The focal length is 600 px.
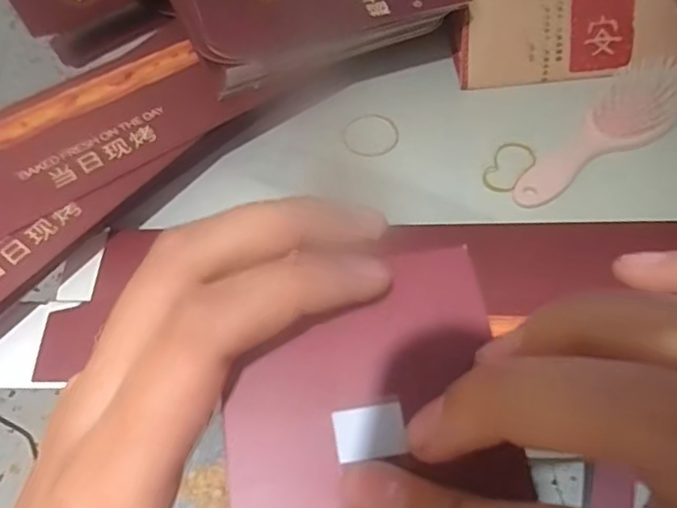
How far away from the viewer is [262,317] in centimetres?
11.4

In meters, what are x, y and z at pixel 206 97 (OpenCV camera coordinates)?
(-0.103, -0.122, 0.465)

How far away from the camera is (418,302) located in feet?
0.43

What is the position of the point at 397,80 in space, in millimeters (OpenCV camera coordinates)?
(51, -151, 518)

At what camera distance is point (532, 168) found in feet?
1.49

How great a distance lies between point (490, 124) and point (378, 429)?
409 millimetres

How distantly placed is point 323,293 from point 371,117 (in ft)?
1.30

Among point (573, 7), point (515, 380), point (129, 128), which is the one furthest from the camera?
point (573, 7)

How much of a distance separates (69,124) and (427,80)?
293mm

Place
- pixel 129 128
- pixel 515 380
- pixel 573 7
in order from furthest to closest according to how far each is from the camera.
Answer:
pixel 573 7
pixel 129 128
pixel 515 380

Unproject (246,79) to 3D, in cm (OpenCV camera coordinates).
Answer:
(-6.9, -13.2, 45.2)

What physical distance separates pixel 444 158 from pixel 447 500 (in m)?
0.39

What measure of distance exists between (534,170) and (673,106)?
12.1cm

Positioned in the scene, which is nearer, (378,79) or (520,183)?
(520,183)

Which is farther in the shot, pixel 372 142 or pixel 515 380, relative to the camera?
pixel 372 142

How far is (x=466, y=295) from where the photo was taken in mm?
134

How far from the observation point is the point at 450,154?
1.545 feet

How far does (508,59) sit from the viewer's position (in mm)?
500

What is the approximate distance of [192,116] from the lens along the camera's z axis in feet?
1.50

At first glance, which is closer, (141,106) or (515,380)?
(515,380)

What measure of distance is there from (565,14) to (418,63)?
0.409ft

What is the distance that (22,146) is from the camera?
1.442 feet

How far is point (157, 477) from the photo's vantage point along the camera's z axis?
0.11m
